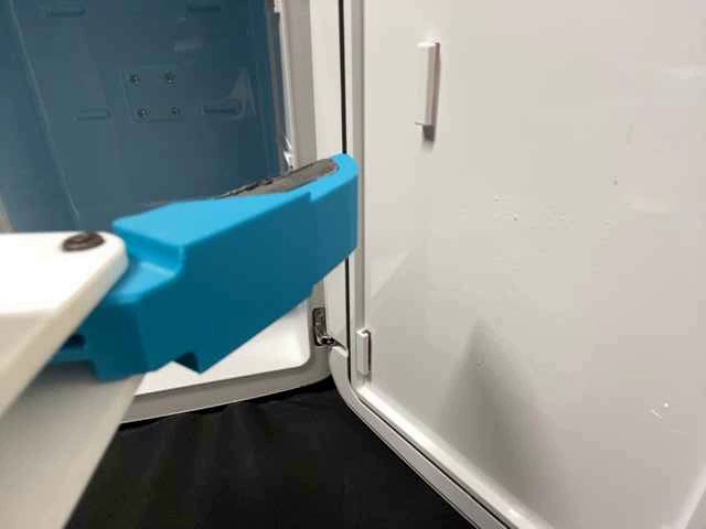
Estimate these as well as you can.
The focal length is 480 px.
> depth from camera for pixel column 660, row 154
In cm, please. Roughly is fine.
~15 cm
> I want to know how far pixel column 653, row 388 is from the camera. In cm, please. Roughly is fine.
~18 cm
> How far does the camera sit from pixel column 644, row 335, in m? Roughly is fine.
~0.17 m
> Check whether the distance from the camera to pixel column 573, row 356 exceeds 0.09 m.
Yes
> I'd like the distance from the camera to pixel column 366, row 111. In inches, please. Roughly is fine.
~10 in
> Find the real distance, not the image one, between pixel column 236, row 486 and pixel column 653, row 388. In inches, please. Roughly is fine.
~10 in
